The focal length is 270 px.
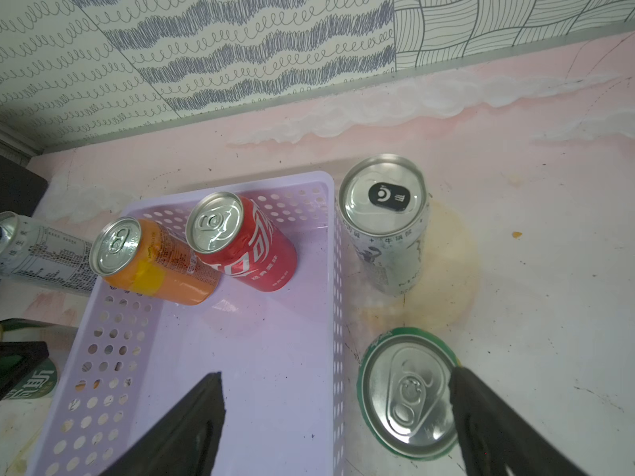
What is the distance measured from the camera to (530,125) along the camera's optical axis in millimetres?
299

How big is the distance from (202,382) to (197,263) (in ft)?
0.769

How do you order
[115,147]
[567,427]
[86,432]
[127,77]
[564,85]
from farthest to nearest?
[115,147] > [127,77] > [564,85] > [86,432] > [567,427]

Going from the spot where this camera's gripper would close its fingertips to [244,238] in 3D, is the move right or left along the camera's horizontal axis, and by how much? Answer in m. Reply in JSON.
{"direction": "left", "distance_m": 0.067}

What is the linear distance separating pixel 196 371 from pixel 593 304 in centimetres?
39.6

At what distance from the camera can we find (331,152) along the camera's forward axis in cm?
37.4

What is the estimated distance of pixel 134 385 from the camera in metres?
0.314

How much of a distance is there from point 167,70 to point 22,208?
35.5 centimetres

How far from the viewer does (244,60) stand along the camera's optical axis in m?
0.424

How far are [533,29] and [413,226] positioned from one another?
0.413m

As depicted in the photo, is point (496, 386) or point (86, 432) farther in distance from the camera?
point (86, 432)

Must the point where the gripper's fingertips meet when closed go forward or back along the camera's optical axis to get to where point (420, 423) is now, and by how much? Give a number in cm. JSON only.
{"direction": "forward", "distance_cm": 4.3}

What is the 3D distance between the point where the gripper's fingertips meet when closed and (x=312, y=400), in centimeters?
19.2

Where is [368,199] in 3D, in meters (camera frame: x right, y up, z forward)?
(0.032, 0.022, 0.162)

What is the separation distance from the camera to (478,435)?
7.6 cm

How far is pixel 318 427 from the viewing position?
0.250 metres

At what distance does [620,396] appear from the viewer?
19.4 cm

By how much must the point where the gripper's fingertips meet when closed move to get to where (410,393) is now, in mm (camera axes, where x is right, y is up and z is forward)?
(45, -31, 49)

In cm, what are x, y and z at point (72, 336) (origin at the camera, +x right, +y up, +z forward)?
(-26.0, -9.8, 30.5)

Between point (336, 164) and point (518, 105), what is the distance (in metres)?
0.237

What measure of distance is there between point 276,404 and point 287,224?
180 mm

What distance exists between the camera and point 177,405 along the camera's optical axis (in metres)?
0.081

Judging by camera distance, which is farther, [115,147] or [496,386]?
[115,147]

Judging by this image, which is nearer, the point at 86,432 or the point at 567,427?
the point at 567,427

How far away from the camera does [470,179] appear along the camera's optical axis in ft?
0.972

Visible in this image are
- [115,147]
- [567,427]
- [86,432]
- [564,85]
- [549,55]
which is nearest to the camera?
[567,427]

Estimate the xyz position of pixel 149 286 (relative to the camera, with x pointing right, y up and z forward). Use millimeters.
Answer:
(-160, -43, 269)
